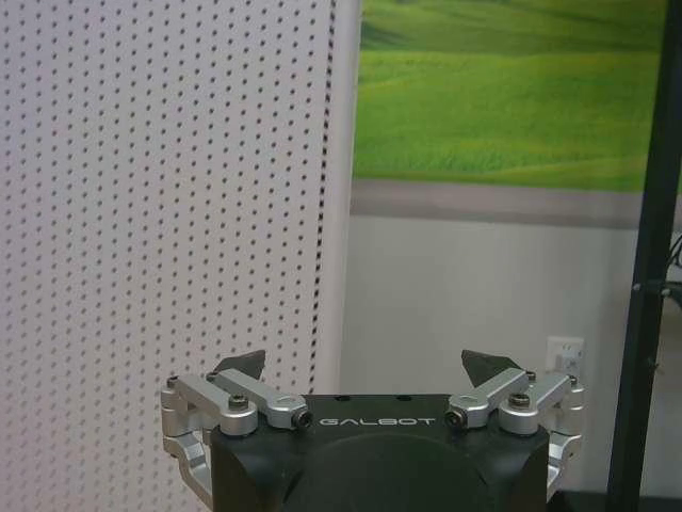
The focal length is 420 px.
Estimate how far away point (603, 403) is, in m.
0.99
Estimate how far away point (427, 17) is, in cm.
93.5
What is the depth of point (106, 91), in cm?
44.6
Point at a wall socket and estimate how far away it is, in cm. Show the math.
Position in the image: (565, 351)
Endpoints: (547, 355), (583, 358)
Size in pixels = √((583 - 547)² + (358 - 355)²) = 36 px
Actual size ≈ 7.9 cm
Depth = focal length · actual size / size in pixels = 420 · 7.9 / 36 = 92.2 cm
